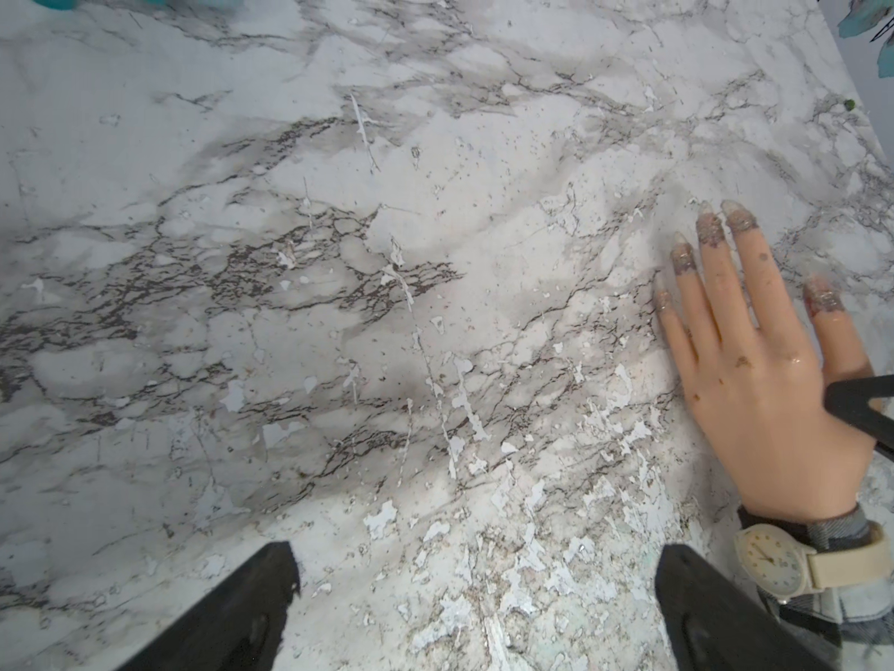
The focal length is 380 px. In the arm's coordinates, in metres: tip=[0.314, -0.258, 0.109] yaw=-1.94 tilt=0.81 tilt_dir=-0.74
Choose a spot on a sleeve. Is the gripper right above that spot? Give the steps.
Sleeve: at (844, 622)
Where the gripper would land: (400, 512)
Error right in the picture ≈ 0.212 m
Error up in the picture ≈ -0.051 m
Picture right, in the arm's axes = (cos(yaw), sin(yaw)) = (cos(-1.94), sin(-1.94)) = (-0.361, -0.933)
Picture up, in the arm's axes = (-sin(yaw), cos(yaw)) = (0.933, -0.361)
Move = error right × picture right + error up × picture up = 0.212 × (-0.361, -0.933) + (-0.051) × (0.933, -0.361) = (-0.124, -0.179) m
New position = tip + move = (0.314, -0.258) + (-0.124, -0.179) = (0.190, -0.437) m
Distance to move = √((-0.124)² + (-0.179)²) = 0.218 m
Lined up (within 0.02 m)? 0.218 ≥ 0.02, so no
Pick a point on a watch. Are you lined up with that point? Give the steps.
Watch: at (784, 564)
Where the gripper would land: (400, 512)
Error right in the picture ≈ 0.191 m
Error up in the picture ≈ -0.027 m
Picture right, in the arm's axes = (cos(yaw), sin(yaw)) = (cos(-1.94), sin(-1.94)) = (-0.361, -0.933)
Picture up, in the arm's axes = (-sin(yaw), cos(yaw)) = (0.933, -0.361)
Move = error right × picture right + error up × picture up = 0.191 × (-0.361, -0.933) + (-0.027) × (0.933, -0.361) = (-0.094, -0.168) m
New position = tip + move = (0.314, -0.258) + (-0.094, -0.168) = (0.220, -0.426) m
Distance to move = √((-0.094)² + (-0.168)²) = 0.193 m
Lined up (within 0.02 m)? 0.193 ≥ 0.02, so no
